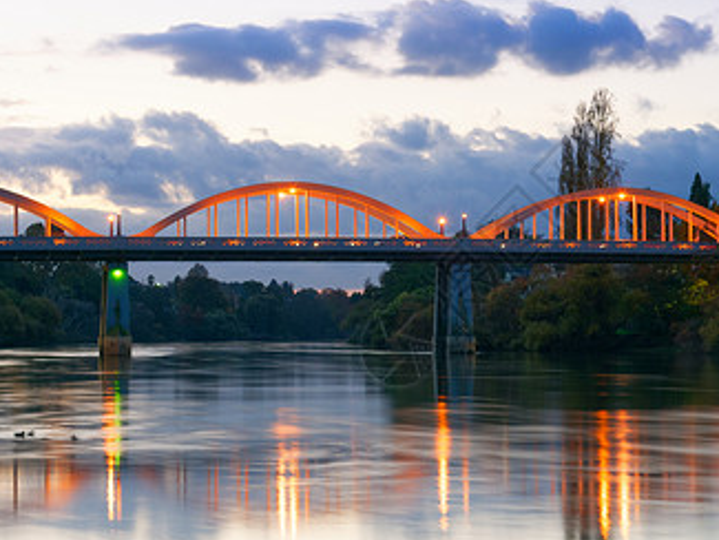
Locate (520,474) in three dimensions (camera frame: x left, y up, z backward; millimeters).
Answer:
(-2329, -2958, -20412)

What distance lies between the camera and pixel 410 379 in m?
57.3

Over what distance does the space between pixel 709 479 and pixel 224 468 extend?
7298 millimetres

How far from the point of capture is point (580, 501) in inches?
687

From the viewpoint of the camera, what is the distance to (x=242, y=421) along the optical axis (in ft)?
106

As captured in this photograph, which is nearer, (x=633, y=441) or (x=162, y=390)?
(x=633, y=441)

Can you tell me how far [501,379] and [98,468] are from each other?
3486 centimetres

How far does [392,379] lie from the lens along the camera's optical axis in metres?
56.8

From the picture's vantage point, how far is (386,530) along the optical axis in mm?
15404

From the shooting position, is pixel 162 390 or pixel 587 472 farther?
pixel 162 390

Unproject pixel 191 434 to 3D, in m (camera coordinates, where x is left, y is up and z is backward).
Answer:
(3.30, -3.25, -28.44)

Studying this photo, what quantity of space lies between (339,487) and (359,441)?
7.27 meters

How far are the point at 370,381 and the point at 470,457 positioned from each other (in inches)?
1236

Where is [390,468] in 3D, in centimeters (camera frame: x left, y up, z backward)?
(-47, -300, -2159)

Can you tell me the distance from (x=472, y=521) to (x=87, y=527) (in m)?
4.24

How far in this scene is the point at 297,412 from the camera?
116 feet

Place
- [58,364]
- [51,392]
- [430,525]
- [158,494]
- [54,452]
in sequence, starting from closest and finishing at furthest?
[430,525] → [158,494] → [54,452] → [51,392] → [58,364]

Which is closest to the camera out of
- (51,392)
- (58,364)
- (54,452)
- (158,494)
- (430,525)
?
(430,525)

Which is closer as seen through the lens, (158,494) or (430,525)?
(430,525)

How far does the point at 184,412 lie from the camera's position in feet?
117

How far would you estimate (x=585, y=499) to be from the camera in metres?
17.7

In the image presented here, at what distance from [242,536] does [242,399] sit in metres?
26.8

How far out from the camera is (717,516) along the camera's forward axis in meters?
15.9
